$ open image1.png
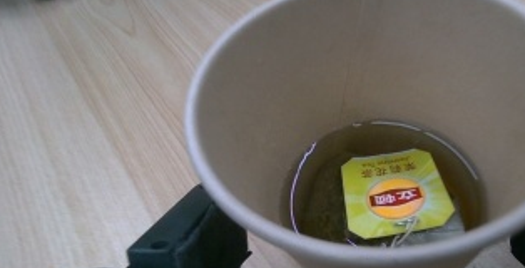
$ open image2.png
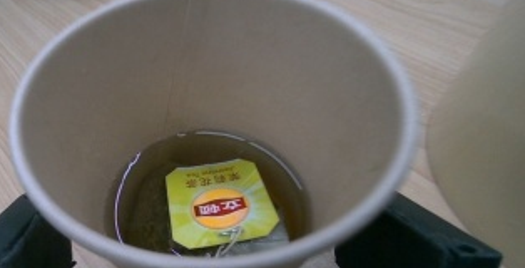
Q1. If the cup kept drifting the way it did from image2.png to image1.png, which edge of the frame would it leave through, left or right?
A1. Right

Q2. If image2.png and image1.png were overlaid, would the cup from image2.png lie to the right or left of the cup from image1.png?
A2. Left

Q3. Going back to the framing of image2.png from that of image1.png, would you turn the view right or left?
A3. Right

